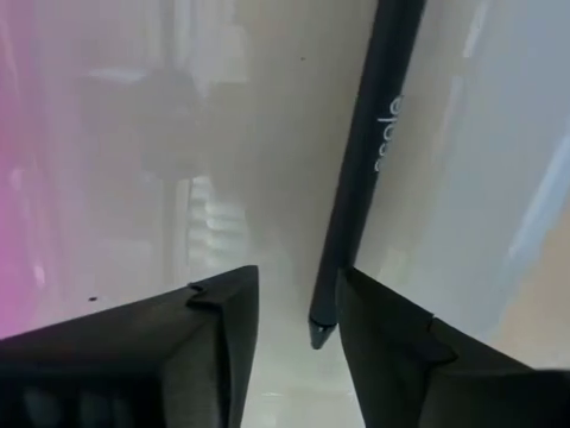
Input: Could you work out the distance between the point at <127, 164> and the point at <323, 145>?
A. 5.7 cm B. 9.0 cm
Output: A
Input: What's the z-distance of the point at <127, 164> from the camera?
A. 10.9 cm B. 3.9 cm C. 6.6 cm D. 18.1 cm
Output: A
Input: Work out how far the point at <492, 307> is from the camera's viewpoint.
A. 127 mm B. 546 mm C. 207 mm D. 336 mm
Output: A
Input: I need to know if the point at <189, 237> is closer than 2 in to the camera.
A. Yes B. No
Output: B
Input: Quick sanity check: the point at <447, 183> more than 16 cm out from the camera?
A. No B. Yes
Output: A
